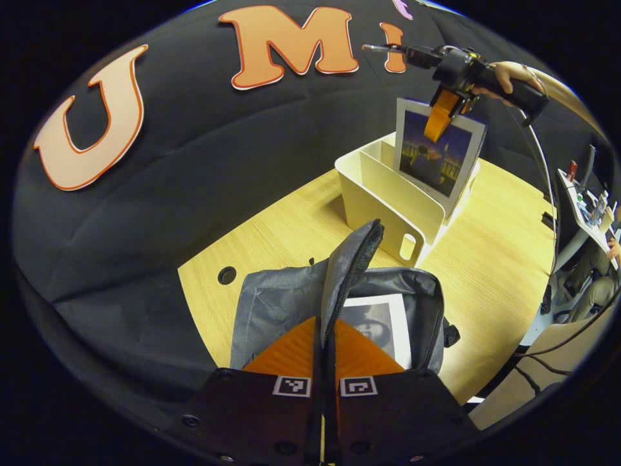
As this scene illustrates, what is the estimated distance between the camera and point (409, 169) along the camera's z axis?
396 millimetres

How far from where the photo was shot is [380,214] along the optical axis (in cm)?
39.0

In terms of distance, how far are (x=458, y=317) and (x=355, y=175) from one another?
0.434 m

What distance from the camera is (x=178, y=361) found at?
0.408 m

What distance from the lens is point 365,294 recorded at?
14.57 inches

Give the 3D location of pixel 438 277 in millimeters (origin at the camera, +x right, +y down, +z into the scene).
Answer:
(283, 111, 386)

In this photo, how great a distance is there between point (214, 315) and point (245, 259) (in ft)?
0.628

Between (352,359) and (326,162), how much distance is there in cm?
66.2

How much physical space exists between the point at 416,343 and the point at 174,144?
644 mm

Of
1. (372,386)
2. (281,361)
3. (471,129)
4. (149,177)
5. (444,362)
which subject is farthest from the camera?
(149,177)

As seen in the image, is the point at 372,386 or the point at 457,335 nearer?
the point at 372,386

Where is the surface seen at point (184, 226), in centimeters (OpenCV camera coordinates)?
(-33.5, -2.0, 47.3)

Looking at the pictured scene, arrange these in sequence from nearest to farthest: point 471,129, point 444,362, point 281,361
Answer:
point 281,361 < point 471,129 < point 444,362

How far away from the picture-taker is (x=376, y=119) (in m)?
0.623

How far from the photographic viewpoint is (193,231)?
507 millimetres

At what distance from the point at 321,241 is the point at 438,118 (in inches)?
16.46

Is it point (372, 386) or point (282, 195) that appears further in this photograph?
point (282, 195)

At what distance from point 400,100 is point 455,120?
116mm

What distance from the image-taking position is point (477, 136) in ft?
0.699

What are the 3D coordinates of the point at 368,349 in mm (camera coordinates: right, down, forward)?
(31, 73, 93)

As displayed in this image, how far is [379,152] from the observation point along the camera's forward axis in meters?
0.462

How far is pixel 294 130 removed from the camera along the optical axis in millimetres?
487

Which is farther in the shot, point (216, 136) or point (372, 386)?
point (216, 136)
